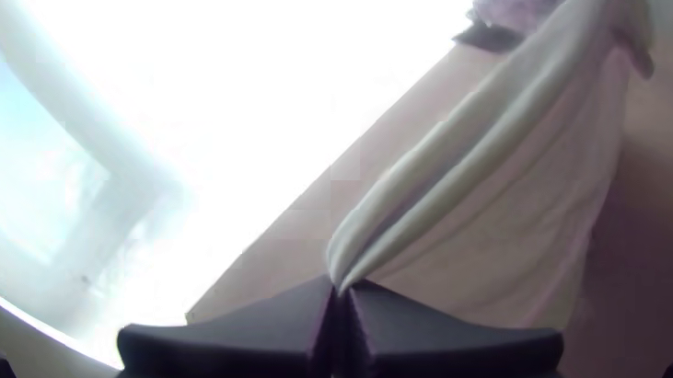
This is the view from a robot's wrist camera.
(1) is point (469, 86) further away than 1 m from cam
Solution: Nope
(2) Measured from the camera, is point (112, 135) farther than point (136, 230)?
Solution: Nope
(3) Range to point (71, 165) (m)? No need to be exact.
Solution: 0.47
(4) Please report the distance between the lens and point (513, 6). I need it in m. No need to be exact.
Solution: 0.54
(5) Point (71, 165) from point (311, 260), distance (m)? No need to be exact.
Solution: 0.52
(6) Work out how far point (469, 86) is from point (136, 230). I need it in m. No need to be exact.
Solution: 0.77
